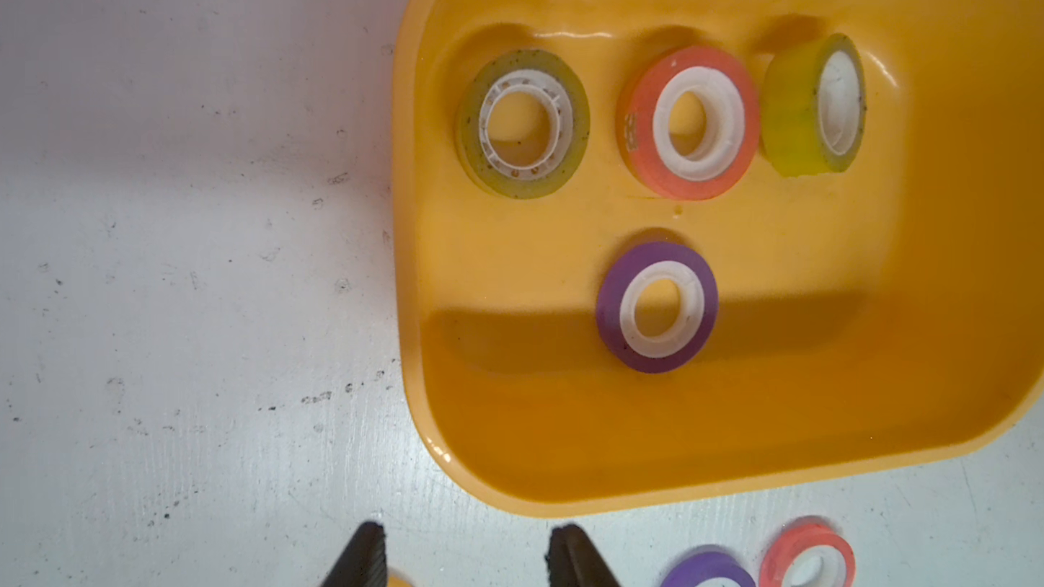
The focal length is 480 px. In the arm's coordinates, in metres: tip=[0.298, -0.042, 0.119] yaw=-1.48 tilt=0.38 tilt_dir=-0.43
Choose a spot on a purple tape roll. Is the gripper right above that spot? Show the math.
Purple tape roll: pixel (657, 306)
Spot straight below the gripper: (432, 440)
Gap right in the image ≈ 0.108 m
Gap up in the image ≈ 0.023 m
Image right, in the arm's axes = (cos(yaw), sin(yaw)) = (cos(-1.48), sin(-1.48)) = (0.091, -0.996)
Image up, in the arm's axes = (-sin(yaw), cos(yaw)) = (0.996, 0.091)
Move = gap right · image right + gap up · image up = 0.108 · (0.091, -0.996) + 0.023 · (0.996, 0.091) = (0.033, -0.105) m
New position = tip + move = (0.298, -0.042) + (0.033, -0.105) = (0.331, -0.147) m
Distance to move = √(0.033² + (-0.105)²) = 0.110 m
Lined up (within 0.02 m)? 0.110 ≥ 0.02, so no
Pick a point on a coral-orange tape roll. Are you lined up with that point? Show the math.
Coral-orange tape roll: pixel (692, 124)
Spot straight below the gripper: (432, 440)
Gap right in the image ≈ 0.115 m
Gap up in the image ≈ 0.095 m
Image right, in the arm's axes = (cos(yaw), sin(yaw)) = (cos(-1.48), sin(-1.48)) = (0.091, -0.996)
Image up, in the arm's axes = (-sin(yaw), cos(yaw)) = (0.996, 0.091)
Move = gap right · image right + gap up · image up = 0.115 · (0.091, -0.996) + 0.095 · (0.996, 0.091) = (0.105, -0.106) m
New position = tip + move = (0.298, -0.042) + (0.105, -0.106) = (0.403, -0.148) m
Distance to move = √(0.105² + (-0.106)²) = 0.149 m
Lined up (within 0.02 m)? 0.149 ≥ 0.02, so no
